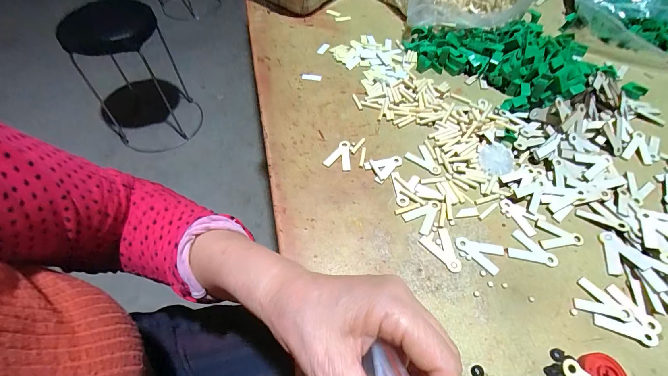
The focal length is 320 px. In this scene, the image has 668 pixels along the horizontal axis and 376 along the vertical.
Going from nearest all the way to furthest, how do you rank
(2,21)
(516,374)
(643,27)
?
1. (516,374)
2. (643,27)
3. (2,21)

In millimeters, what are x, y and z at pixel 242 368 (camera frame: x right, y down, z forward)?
(-98, 194, 341)

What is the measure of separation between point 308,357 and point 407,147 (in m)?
0.278

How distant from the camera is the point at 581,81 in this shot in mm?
403

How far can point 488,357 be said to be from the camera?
10.33 inches

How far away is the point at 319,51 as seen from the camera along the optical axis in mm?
498

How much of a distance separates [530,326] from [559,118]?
10.21 inches

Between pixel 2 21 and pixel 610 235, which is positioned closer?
pixel 610 235

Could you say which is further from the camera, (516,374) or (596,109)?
(596,109)

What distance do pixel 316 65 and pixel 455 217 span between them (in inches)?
11.93

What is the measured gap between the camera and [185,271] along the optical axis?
25.1 cm

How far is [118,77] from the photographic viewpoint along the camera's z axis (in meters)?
1.337

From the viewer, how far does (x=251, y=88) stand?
1.393 m

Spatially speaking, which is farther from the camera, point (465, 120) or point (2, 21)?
point (2, 21)

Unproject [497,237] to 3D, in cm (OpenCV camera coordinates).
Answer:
(16.7, 5.1, 32.4)

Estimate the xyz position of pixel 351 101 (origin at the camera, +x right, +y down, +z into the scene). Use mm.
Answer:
(24, -118, 435)

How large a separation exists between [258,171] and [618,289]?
114.2cm

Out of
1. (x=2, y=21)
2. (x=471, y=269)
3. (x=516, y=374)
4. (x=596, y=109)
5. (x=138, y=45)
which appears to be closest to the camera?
(x=516, y=374)

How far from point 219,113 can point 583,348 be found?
1441mm

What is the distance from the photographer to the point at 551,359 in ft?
0.854

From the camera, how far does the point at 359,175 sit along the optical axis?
36.7cm

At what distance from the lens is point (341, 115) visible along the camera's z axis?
0.420 meters

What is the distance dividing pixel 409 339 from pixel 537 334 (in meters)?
0.175
